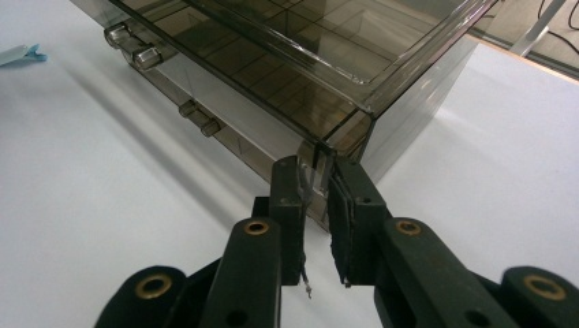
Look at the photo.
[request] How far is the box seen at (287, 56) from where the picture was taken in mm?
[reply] 90 millimetres
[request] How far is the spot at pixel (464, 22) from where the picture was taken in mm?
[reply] 109 millimetres
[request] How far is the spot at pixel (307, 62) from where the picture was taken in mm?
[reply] 88 millimetres
